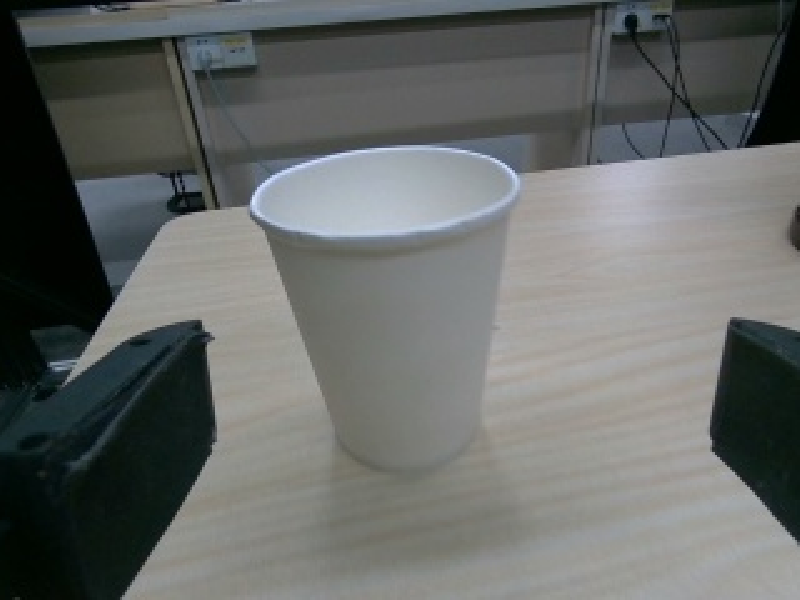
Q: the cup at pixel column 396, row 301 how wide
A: 0.060 m
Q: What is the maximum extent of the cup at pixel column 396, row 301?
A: 0.102 m
